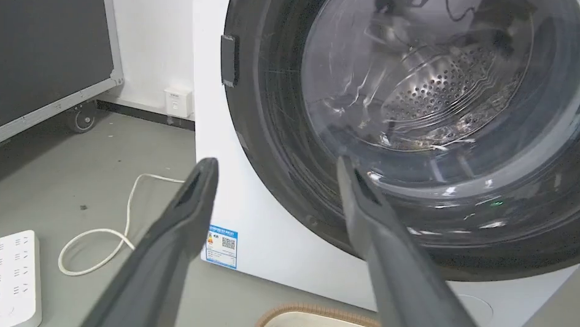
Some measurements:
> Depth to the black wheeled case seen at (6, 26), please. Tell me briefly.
The black wheeled case seen at (6, 26) is at a depth of 66.5 centimeters.
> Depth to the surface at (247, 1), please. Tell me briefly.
The surface at (247, 1) is at a depth of 32.3 centimeters.
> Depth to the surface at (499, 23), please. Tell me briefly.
The surface at (499, 23) is at a depth of 33.1 centimeters.
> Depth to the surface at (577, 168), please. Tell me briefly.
The surface at (577, 168) is at a depth of 33.1 centimeters.
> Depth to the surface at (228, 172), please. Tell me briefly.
The surface at (228, 172) is at a depth of 48.8 centimeters.
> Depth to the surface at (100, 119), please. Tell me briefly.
The surface at (100, 119) is at a depth of 114.4 centimeters.
